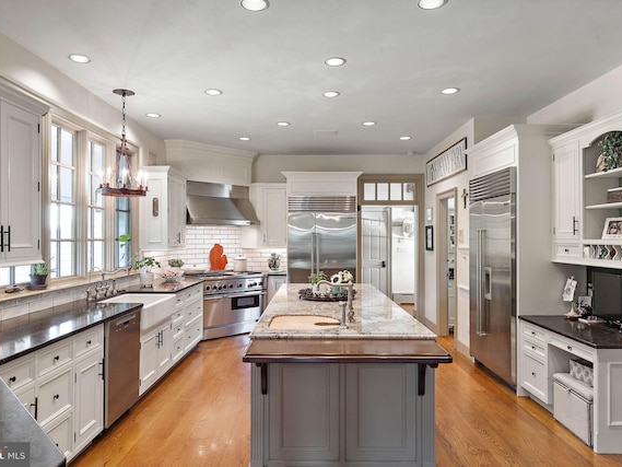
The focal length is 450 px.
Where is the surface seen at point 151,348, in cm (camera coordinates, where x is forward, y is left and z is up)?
(418, 150, -108)

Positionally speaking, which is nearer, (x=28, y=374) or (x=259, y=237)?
(x=28, y=374)

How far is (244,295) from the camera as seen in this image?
6610 mm

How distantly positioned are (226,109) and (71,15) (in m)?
2.21

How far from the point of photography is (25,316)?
10.6ft

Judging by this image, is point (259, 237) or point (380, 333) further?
point (259, 237)

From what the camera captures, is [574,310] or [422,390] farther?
[574,310]

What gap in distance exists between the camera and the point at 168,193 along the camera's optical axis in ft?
18.7

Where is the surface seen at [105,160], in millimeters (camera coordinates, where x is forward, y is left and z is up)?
(4688, 2175, 775)

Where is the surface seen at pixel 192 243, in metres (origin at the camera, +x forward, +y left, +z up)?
(7.01, 1.86, -0.16)

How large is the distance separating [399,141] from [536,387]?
3855mm

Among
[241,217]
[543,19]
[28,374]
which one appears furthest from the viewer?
[241,217]

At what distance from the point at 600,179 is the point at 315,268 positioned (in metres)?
4.14

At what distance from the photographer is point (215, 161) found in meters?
6.95

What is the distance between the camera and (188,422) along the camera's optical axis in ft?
11.7

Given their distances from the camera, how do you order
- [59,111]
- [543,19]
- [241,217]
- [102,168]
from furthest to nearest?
1. [241,217]
2. [102,168]
3. [59,111]
4. [543,19]

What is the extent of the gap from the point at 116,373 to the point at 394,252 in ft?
21.7

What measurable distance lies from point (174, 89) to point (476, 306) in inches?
152

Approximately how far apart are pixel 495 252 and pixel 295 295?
205 centimetres

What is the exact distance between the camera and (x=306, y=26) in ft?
9.77

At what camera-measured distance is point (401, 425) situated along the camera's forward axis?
107 inches

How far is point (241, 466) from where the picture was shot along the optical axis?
2878 mm

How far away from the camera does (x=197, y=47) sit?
10.8ft
